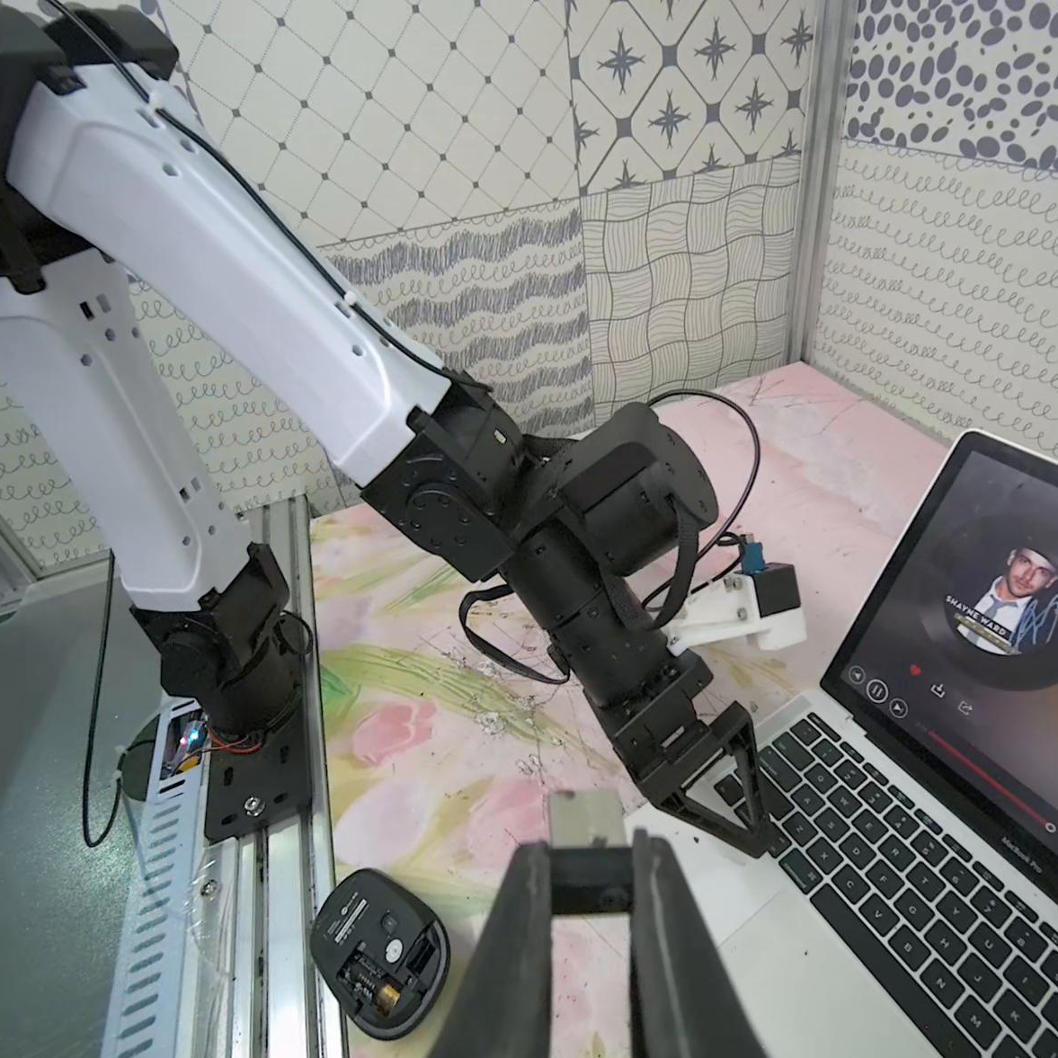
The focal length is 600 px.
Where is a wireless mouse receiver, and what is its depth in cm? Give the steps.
Location: (586, 820)
Edges: (548, 819), (624, 817)
Apparent size = sqrt((624 - 548)^2 + (819 - 817)^2) = 76 px
Actual size ≈ 1.2 cm
Depth = focal length * actual size / apparent size = 600 * 1.2 / 76 = 9.5 cm
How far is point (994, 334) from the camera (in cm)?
64.1
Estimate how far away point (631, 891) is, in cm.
8.7
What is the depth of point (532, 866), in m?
0.087
